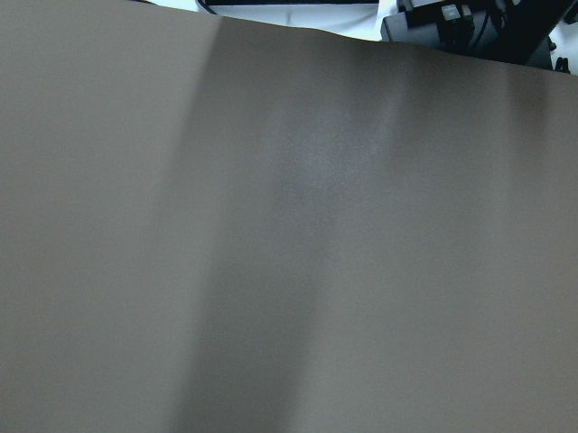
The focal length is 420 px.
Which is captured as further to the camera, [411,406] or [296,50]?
[296,50]

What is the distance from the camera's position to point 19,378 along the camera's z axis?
1.210 feet

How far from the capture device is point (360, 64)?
41.0 cm

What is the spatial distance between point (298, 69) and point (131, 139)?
0.179 metres

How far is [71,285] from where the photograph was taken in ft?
1.259

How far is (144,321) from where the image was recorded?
372 millimetres

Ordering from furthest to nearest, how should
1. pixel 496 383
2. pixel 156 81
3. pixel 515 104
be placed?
pixel 156 81
pixel 515 104
pixel 496 383

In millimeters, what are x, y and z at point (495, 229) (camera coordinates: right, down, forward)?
(181, 13, 368)

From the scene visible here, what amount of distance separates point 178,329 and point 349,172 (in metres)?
0.209

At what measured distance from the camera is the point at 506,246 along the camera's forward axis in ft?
1.196

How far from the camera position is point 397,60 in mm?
408

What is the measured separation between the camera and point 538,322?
0.350m

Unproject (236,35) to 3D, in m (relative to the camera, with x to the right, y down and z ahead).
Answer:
(-0.055, -0.184, 0.426)

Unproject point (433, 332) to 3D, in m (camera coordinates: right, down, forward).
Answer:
(0.121, 0.099, 0.354)

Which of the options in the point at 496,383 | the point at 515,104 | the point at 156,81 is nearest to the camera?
the point at 496,383

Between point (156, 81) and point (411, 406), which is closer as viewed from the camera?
point (411, 406)

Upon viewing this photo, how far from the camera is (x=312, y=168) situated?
392 millimetres

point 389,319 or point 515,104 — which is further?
point 515,104

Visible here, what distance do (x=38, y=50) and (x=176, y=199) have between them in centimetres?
23.0

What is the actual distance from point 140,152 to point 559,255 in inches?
15.48

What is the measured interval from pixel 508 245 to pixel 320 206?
0.168 metres

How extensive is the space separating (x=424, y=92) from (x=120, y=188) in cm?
30.6

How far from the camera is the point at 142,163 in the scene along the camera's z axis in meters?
0.404
